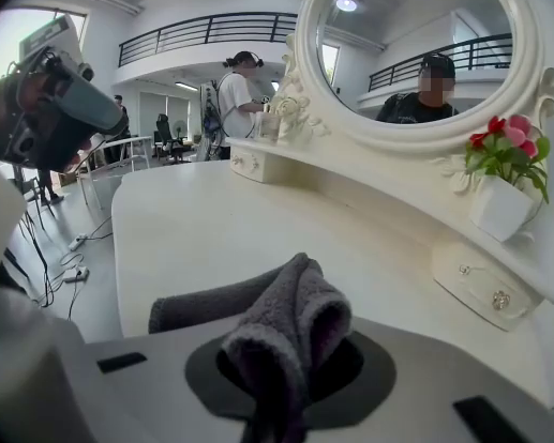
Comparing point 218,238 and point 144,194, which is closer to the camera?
point 218,238

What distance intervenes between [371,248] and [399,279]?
0.204ft

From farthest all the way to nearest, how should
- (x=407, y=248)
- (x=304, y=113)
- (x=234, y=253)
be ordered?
(x=304, y=113), (x=407, y=248), (x=234, y=253)

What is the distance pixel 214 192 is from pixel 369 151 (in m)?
0.32

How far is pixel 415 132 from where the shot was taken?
0.20m

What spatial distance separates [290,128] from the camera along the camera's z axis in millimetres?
410

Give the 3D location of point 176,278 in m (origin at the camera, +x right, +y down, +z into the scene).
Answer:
(-0.097, 0.053, 0.138)

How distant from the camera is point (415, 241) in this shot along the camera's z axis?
0.801 ft

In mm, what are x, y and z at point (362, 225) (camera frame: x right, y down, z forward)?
(158, 6, 274)

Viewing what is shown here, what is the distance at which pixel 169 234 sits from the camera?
0.19 meters

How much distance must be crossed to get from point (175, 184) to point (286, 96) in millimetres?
371

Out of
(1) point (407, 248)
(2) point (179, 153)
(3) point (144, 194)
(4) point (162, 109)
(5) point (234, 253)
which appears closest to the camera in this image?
(5) point (234, 253)

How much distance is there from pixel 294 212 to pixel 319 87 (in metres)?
0.30

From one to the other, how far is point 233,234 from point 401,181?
0.31 metres

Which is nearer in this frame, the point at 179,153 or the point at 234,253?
the point at 234,253

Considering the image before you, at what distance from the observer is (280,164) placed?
394 mm

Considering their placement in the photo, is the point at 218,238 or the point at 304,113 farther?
the point at 304,113

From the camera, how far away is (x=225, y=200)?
0.946 ft

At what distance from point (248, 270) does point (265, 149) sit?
0.26 meters

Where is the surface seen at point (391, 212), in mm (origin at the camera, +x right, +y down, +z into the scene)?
(227, -20, 276)

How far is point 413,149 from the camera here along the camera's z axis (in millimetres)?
213

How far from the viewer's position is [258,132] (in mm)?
384

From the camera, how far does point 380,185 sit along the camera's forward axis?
7.64 inches
